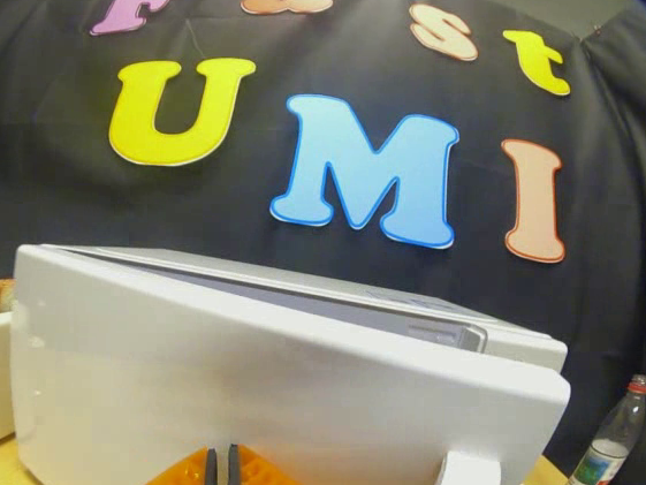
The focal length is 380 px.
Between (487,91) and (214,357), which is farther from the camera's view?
(487,91)

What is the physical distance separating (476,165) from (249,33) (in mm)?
601

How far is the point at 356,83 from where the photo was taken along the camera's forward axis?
0.746 metres

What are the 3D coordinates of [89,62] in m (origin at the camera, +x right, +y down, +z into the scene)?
(-0.534, -0.560, 0.722)

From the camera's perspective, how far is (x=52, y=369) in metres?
0.171

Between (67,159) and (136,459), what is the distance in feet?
2.534

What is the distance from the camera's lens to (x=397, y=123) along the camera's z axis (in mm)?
731

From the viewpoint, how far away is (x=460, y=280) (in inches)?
26.80

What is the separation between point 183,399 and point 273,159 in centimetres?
62.3

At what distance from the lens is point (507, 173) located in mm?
726

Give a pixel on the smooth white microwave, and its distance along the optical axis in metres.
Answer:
[278, 379], 0.127 metres

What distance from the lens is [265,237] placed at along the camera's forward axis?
67.6 cm

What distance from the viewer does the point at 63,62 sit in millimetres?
714

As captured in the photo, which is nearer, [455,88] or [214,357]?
[214,357]

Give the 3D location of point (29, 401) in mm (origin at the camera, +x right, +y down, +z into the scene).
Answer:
(-201, 123, 181)

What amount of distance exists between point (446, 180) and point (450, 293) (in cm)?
24.6

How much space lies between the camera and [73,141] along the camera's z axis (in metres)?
0.674

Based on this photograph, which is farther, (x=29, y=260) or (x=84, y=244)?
(x=84, y=244)
